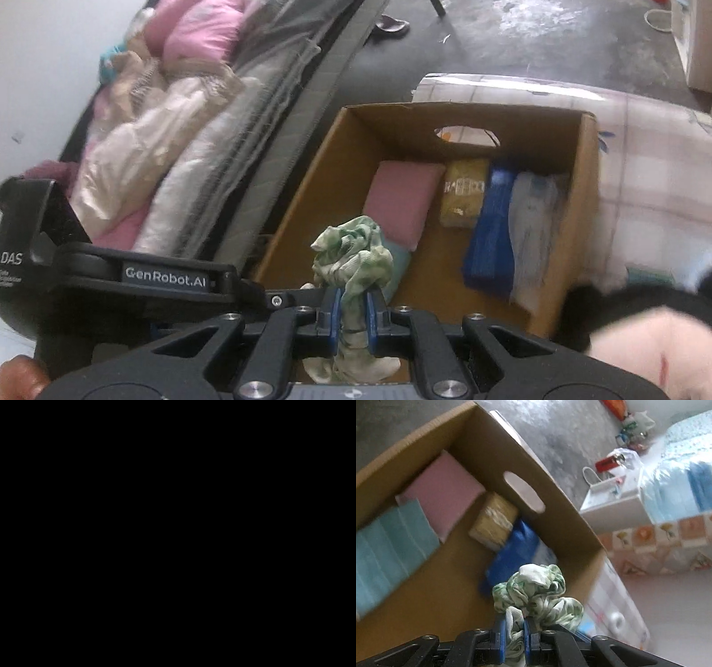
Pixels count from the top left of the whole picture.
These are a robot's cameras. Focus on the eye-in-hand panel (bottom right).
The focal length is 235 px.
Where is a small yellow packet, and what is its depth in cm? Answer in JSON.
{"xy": [493, 520], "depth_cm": 31.9}
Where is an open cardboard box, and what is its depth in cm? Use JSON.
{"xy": [556, 498], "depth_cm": 30.1}
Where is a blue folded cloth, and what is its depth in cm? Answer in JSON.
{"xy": [515, 551], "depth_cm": 31.3}
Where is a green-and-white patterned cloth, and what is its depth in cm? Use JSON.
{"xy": [537, 592], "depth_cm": 14.2}
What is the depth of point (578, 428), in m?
1.228
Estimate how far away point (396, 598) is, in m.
0.258
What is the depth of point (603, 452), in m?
1.347
